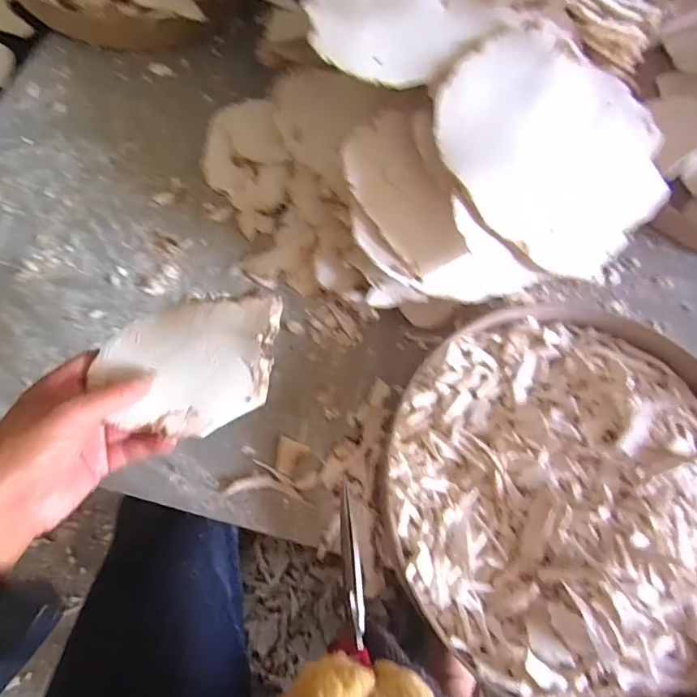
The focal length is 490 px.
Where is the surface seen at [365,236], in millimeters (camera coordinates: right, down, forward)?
(13, -85, 376)

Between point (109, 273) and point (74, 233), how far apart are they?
0.185ft

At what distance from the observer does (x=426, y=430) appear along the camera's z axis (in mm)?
397

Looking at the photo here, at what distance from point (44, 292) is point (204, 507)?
0.800ft

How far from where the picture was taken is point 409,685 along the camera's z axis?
0.26 m

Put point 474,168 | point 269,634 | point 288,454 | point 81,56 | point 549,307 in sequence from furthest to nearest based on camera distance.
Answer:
point 269,634 > point 81,56 > point 549,307 > point 288,454 > point 474,168

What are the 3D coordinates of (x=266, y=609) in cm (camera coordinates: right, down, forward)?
(-11.4, 36.0, 68.2)

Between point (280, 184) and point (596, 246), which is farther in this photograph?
point (280, 184)

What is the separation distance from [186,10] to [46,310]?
348 millimetres

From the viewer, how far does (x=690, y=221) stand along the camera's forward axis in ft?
1.62

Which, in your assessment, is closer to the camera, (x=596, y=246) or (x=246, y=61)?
(x=596, y=246)

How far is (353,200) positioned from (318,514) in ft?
0.81

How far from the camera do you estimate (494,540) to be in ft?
1.20

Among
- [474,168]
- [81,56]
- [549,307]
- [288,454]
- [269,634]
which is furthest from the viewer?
[269,634]

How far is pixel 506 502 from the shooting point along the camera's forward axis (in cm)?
38.0

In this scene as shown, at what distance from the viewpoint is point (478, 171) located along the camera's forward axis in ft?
1.17

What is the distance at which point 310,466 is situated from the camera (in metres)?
0.40

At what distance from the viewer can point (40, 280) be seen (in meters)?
0.45

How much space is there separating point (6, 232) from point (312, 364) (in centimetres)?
31.1

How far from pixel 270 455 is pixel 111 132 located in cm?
37.3

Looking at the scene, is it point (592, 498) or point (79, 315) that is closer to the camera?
point (592, 498)

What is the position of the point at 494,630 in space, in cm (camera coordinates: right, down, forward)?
(10.3, 19.9, 34.9)

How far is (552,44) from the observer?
0.38 metres
